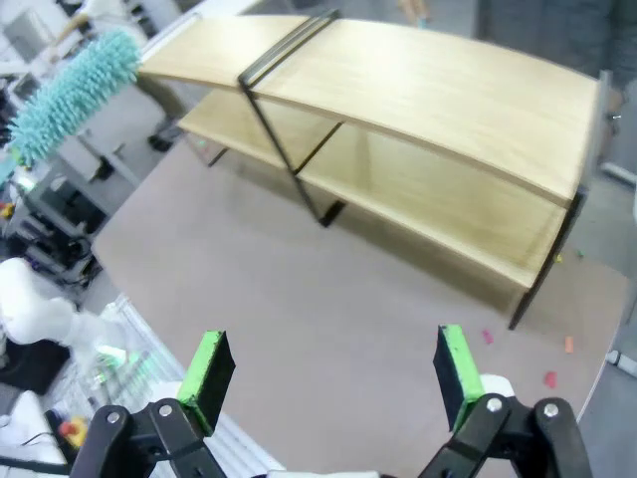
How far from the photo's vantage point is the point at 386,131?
1.121ft

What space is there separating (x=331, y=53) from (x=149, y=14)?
5.316m

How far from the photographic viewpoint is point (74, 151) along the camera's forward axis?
3158 millimetres

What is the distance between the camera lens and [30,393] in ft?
2.614

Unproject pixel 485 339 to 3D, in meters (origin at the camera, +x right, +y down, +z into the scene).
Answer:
(0.266, 0.149, 0.522)

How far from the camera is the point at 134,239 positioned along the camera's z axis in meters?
0.880

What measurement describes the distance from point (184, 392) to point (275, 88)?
1.333 ft

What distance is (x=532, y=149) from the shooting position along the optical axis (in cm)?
27.7

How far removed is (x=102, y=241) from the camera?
36.54 inches

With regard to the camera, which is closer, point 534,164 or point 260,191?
point 534,164

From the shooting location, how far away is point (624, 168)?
136.4cm

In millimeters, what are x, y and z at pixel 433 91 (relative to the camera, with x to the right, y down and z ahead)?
(122, -165, 346)

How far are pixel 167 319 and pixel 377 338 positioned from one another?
0.449m

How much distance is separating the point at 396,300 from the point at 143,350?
697 mm

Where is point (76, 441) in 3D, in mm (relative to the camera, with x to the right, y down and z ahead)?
(-671, 539, 722)

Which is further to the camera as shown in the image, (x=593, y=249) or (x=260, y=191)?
(x=593, y=249)

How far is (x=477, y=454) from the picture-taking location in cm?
7.1

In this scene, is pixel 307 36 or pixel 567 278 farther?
pixel 567 278

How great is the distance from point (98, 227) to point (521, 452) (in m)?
2.652

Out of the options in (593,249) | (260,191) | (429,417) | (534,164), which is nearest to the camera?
(534,164)

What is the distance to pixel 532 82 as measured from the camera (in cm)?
31.9

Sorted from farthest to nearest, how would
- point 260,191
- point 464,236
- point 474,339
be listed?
point 260,191 > point 474,339 > point 464,236

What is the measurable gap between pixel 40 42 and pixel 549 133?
4.275m
